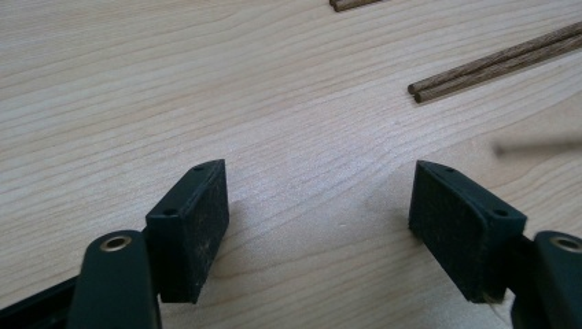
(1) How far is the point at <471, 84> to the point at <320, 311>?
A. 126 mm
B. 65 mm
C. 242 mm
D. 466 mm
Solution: A. 126 mm
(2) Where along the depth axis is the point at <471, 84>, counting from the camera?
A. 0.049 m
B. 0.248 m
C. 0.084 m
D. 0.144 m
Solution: D. 0.144 m
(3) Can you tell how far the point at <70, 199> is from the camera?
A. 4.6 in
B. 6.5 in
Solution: A. 4.6 in
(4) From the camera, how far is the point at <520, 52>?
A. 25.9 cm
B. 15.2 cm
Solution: B. 15.2 cm
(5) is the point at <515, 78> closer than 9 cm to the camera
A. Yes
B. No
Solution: B. No
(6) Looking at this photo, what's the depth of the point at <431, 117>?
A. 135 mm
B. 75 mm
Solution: A. 135 mm
